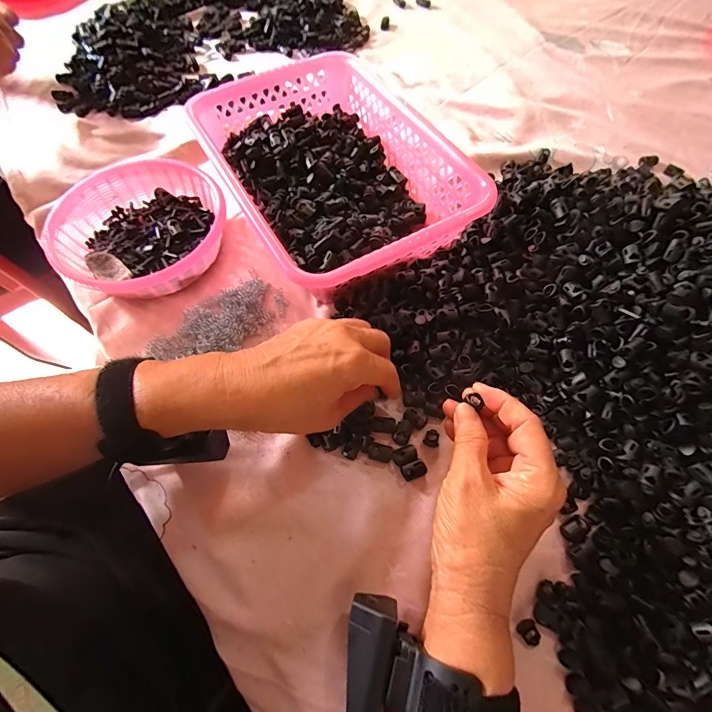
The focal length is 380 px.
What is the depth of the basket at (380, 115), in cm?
41.4
